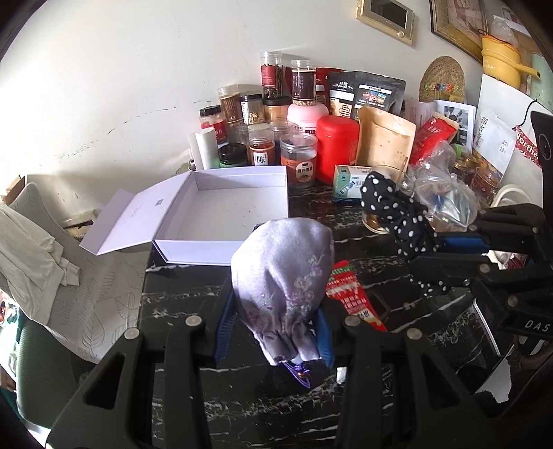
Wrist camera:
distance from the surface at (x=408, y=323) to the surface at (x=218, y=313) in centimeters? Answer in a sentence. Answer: It's about 35.4 centimeters.
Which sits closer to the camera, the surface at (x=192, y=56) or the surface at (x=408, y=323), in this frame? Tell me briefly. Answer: The surface at (x=408, y=323), it seems.
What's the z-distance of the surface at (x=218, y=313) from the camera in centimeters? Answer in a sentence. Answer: I'd say 8.2 centimeters.
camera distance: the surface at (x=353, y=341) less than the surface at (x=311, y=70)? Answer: yep
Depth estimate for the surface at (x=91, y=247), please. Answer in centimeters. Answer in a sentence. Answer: It's roughly 42.6 centimeters from the lens.
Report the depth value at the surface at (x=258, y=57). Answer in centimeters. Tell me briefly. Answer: 52.4 centimeters, roughly.
